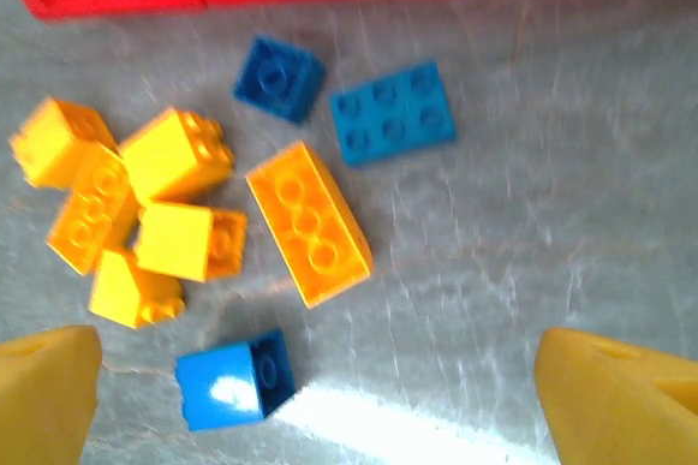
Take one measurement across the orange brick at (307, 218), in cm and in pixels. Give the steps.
True span: about 6.6 cm
Edges: (274, 155), (345, 290)
Span in pixels = sqrt((345 - 274)^2 + (290 - 155)^2) = 153 px
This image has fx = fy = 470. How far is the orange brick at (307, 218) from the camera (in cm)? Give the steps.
Depth = focal length * true span / span in pixels = 470 * 6.6 / 153 = 20.3 cm
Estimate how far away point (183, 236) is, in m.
0.213
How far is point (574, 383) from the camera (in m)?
0.081
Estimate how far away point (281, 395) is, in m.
0.208
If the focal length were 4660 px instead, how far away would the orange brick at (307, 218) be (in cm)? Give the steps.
Depth = focal length * true span / span in pixels = 4660 * 6.6 / 153 = 201.0 cm
